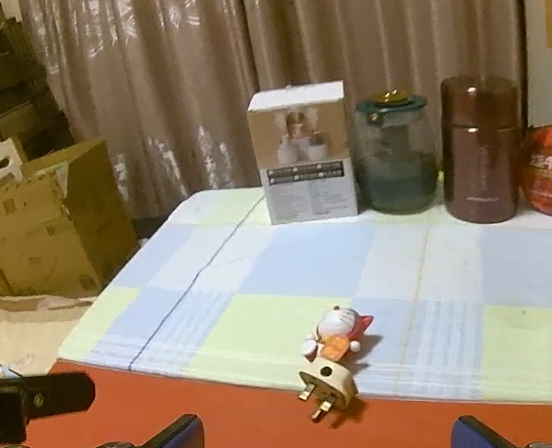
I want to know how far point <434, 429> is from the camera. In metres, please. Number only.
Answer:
0.333
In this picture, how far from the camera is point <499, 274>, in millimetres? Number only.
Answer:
491
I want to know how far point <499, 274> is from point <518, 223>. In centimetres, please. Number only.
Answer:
13.4
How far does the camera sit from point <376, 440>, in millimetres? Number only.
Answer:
339
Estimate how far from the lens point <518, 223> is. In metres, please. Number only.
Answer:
0.582
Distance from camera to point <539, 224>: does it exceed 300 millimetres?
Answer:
yes
